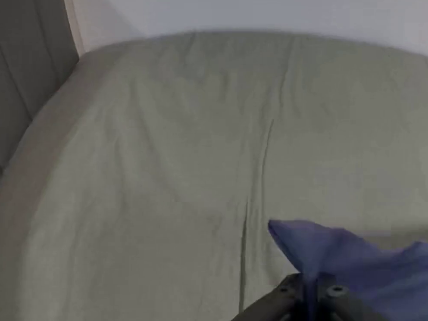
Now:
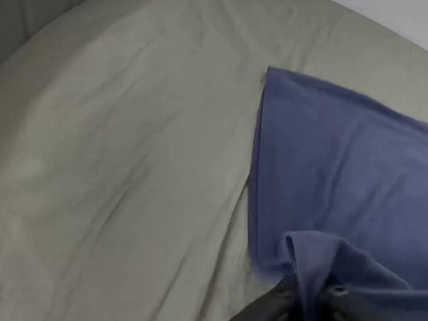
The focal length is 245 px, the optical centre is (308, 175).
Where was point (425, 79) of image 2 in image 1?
[411, 100]
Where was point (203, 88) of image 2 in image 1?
[152, 293]
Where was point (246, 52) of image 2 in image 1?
[183, 198]
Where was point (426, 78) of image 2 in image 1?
[412, 98]
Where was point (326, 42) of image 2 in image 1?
[279, 115]
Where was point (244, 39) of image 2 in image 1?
[175, 173]
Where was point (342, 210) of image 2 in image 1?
out of view
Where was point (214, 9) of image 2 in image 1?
[132, 125]
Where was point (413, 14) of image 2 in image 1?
[372, 13]
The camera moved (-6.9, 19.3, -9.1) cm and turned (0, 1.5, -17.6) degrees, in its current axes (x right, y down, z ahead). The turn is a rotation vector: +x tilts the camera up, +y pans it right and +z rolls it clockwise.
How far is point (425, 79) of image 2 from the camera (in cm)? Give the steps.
In image 1: (411, 100)
Lens distortion: too large to triangulate
Estimated depth ~ 66.0 cm
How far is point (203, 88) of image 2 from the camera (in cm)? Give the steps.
In image 1: (152, 293)
Lens distortion: too large to triangulate
Estimated depth ~ 30.5 cm
